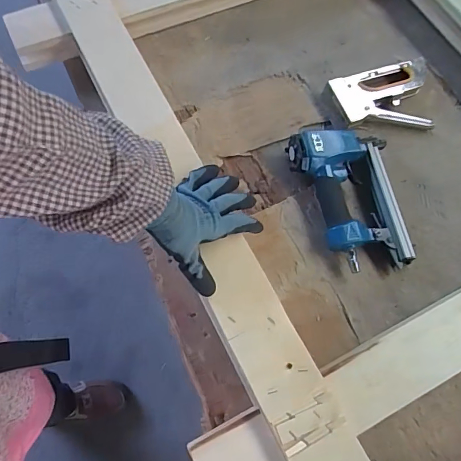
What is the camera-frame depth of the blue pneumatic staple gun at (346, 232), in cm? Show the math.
Opposite edges: (318, 128), (358, 273)
Real size across the view ≈ 20.4 cm
Size in pixels = √((358 − 318)² + (273 − 128)²) = 150 px
Focal length ≈ 400 px
Depth = focal length × real size ÷ size in pixels = 400 × 20.4 ÷ 150 = 54.4 cm
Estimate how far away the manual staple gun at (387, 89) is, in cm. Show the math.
Opposite edges: (327, 83), (424, 83)
Real size across the view ≈ 15.1 cm
Size in pixels = 424 − 327 = 97 px
Depth = focal length × real size ÷ size in pixels = 400 × 15.1 ÷ 97 = 62.3 cm
